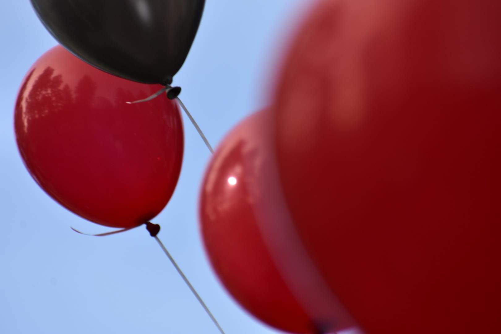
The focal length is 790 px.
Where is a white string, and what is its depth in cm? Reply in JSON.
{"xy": [195, 125], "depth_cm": 108.4}
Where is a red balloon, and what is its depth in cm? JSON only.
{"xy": [97, 140], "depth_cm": 117.0}
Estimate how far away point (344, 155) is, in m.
0.689
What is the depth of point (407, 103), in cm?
67.3
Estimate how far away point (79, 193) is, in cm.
119.6
